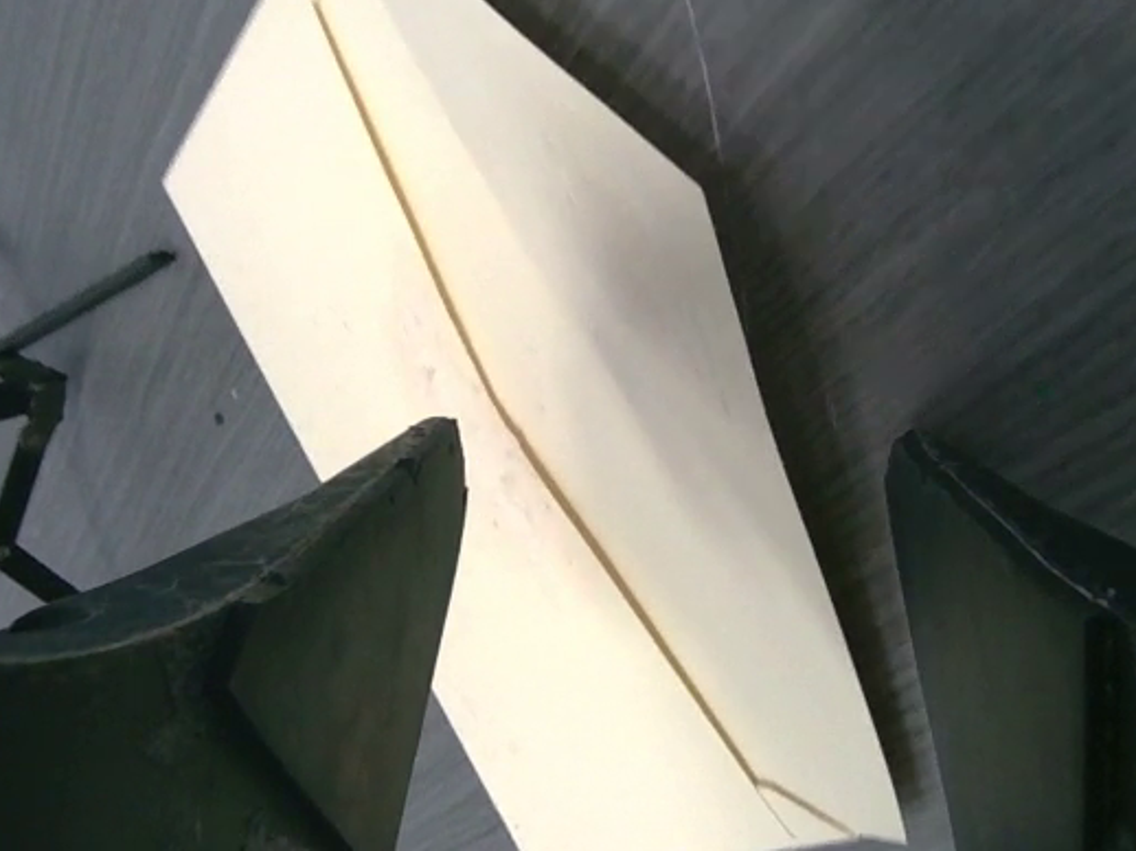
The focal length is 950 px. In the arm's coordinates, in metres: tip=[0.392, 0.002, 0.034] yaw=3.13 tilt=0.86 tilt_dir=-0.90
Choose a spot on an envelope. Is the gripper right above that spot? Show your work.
Envelope: pixel (455, 242)
Going straight down, the gripper lands at: (750, 414)
Error right in the image ≈ -0.073 m
Error up in the image ≈ 0.024 m
Image right, in the arm's axes = (cos(yaw), sin(yaw)) = (cos(3.13), sin(3.13)) = (-1.000, 0.012)
Image up, in the arm's axes = (-sin(yaw), cos(yaw)) = (-0.012, -1.000)
Move = error right · image right + error up · image up = -0.073 · (-1.000, 0.012) + 0.024 · (-0.012, -1.000) = (0.073, -0.025) m
Goal = tip + move = (0.392, 0.002) + (0.073, -0.025) = (0.465, -0.023) m
Length of the move = √(0.073² + (-0.025)²) = 0.077 m
Lined up (within 0.02 m)? 0.077 ≥ 0.02, so no
